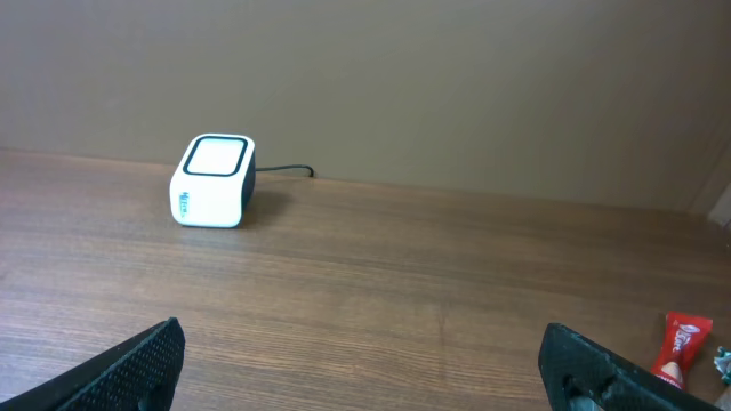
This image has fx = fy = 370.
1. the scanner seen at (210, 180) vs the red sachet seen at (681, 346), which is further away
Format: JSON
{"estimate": "scanner"}
